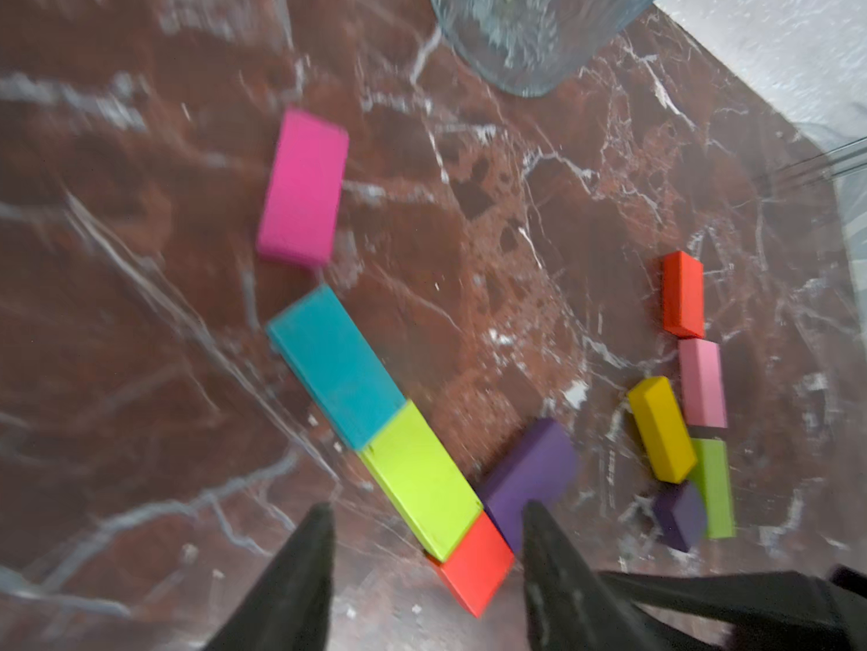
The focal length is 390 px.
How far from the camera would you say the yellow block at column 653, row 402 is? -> 25.7 centimetres
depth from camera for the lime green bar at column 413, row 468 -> 16.9 centimetres
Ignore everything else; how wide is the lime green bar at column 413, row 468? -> 3.1 centimetres
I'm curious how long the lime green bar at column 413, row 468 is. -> 6.0 centimetres
